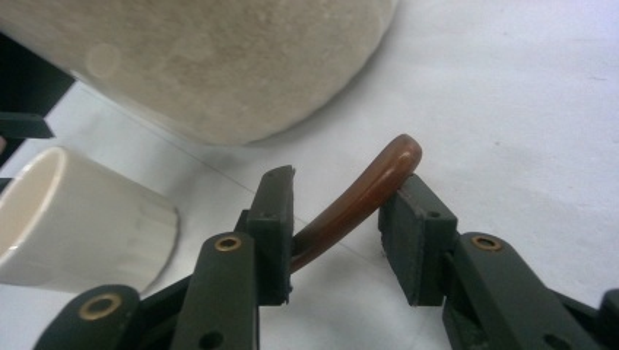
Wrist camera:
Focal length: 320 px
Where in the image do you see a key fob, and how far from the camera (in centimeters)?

key fob not visible

i need the depth for the cup
A rough figure will do.

about 14 cm

Which is further into the scene, the spot at <133, 166> or the curved handle?

the spot at <133, 166>

